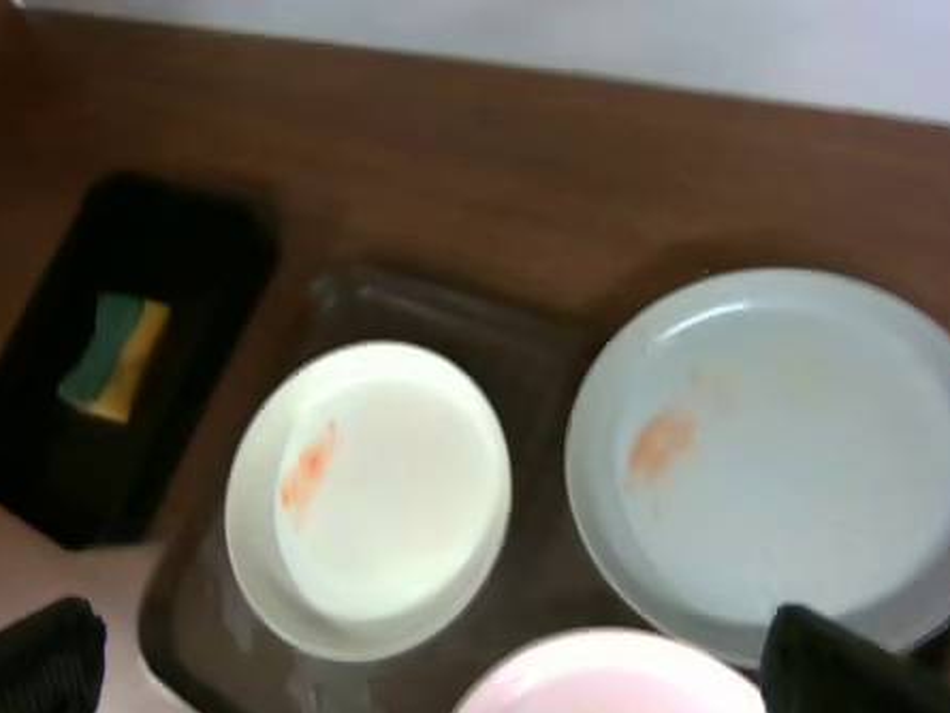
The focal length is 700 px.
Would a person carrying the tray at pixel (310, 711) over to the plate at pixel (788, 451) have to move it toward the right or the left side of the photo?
right
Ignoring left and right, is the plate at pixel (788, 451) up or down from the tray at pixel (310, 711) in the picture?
up
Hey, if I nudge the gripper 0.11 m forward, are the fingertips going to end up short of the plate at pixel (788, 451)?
yes
